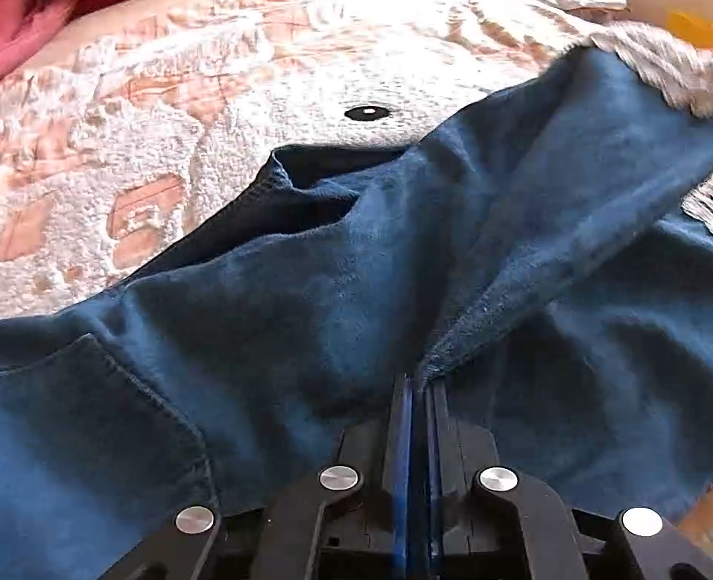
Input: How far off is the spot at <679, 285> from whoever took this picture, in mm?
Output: 170 mm
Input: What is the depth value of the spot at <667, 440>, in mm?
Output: 132 mm
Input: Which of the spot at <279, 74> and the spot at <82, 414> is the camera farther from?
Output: The spot at <279, 74>
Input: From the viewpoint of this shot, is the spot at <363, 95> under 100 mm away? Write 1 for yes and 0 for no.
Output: 0
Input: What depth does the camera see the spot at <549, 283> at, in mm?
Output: 142 mm
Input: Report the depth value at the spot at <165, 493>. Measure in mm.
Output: 132 mm
